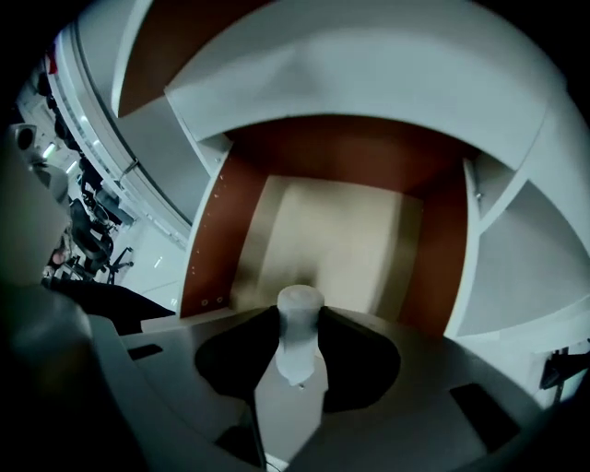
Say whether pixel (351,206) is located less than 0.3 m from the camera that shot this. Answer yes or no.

Yes

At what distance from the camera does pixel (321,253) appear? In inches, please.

8.5 in

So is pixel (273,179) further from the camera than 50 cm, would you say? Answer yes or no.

No

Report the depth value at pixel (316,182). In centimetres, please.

23.9 cm

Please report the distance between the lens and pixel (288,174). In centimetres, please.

25.0 cm

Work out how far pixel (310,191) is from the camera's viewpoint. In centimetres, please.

24.1 cm

